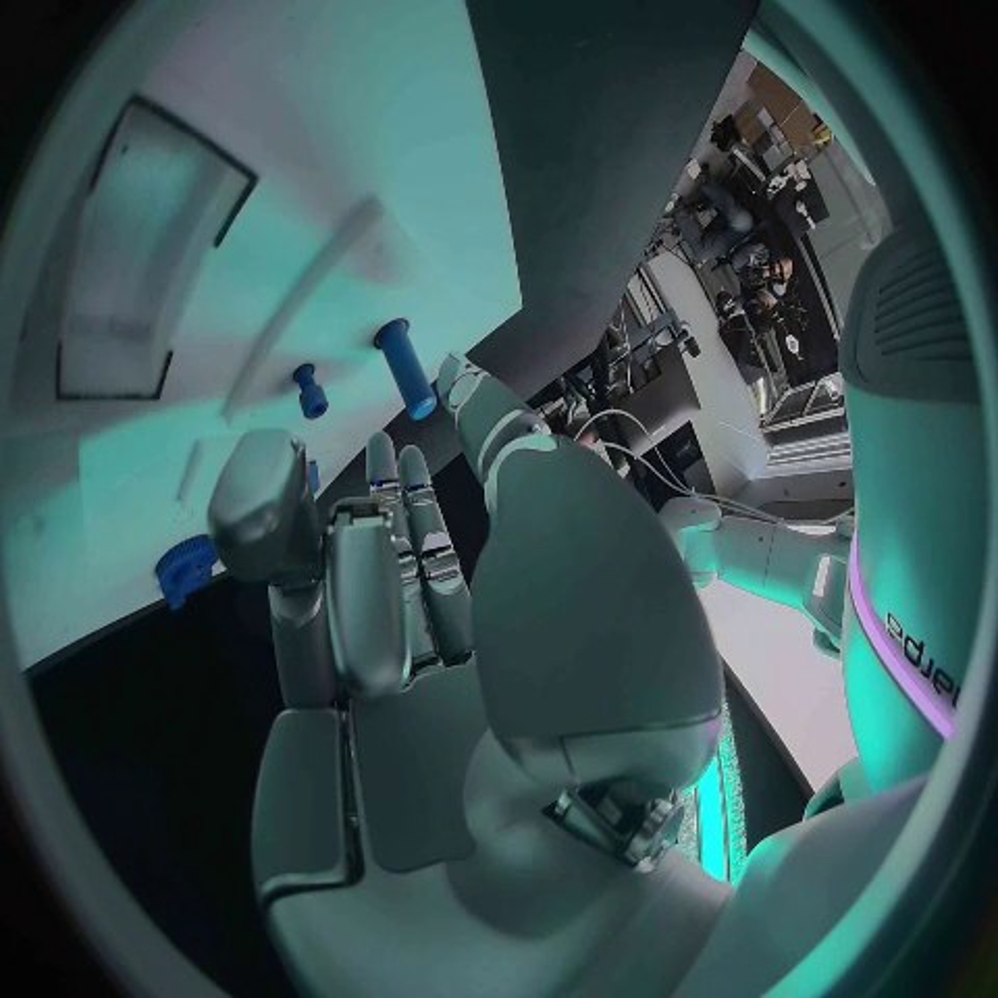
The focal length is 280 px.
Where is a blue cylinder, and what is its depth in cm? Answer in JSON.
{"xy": [394, 337], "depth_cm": 12.6}
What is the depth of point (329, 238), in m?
0.071
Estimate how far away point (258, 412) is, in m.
0.108
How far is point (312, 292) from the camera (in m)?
0.081
